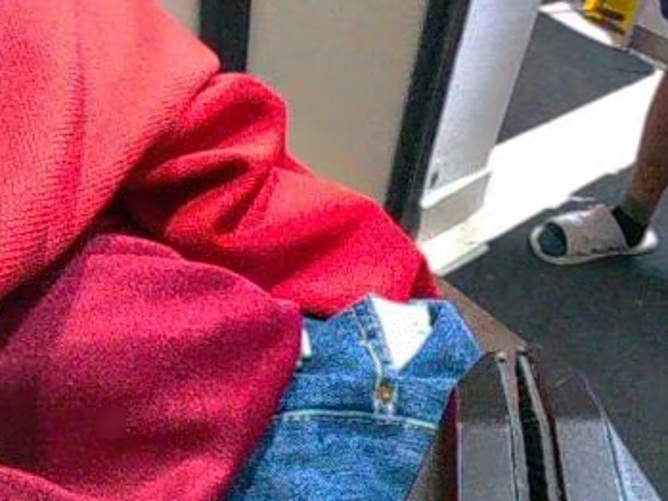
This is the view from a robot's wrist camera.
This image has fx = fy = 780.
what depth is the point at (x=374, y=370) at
25.3 cm

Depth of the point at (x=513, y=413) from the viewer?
8.3 cm

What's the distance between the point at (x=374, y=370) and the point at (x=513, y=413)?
17.1 cm

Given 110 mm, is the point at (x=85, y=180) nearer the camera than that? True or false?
False

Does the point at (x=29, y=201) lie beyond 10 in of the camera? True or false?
False

